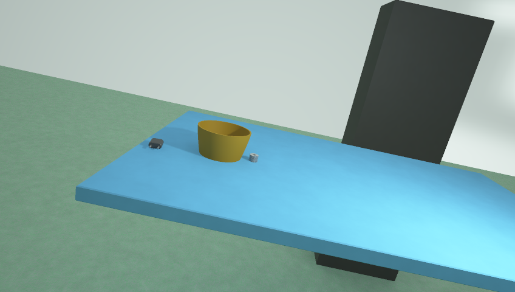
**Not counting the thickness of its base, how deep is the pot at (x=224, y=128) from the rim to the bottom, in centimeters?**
7

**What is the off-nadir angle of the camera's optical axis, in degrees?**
74

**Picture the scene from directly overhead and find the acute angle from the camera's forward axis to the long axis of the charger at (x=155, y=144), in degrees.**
10

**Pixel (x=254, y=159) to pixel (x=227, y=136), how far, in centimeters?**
11

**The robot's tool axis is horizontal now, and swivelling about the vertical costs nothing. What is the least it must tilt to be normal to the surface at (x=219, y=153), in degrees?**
13

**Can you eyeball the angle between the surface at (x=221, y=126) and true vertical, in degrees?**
9

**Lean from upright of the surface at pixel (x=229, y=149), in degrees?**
12

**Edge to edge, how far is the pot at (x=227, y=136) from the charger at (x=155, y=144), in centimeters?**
9

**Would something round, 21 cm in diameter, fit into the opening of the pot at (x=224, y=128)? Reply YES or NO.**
NO.

